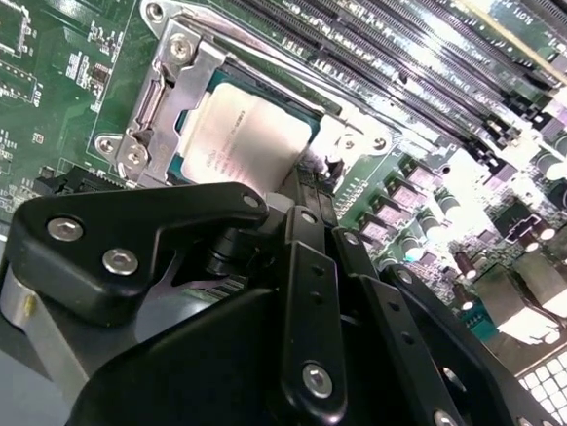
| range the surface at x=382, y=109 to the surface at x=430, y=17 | 3.3 cm |
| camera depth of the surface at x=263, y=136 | 14.5 cm |
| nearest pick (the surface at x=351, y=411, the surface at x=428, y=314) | the surface at x=351, y=411 |
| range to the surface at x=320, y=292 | 8.4 cm |
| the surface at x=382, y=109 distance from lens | 14.6 cm |
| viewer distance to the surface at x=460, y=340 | 9.6 cm |
